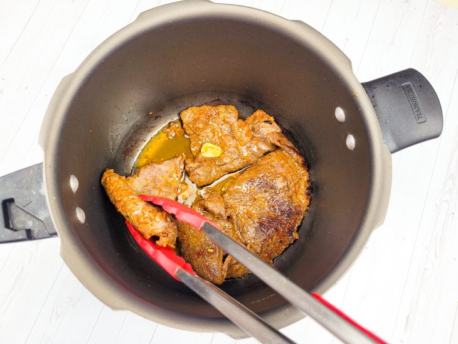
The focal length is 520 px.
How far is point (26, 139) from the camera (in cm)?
45.1
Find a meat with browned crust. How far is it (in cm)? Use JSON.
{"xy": [251, 214], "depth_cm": 40.2}
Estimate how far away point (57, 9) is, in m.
0.469
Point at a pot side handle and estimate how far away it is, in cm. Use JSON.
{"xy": [405, 108], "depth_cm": 33.8}
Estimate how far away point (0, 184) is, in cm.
32.5
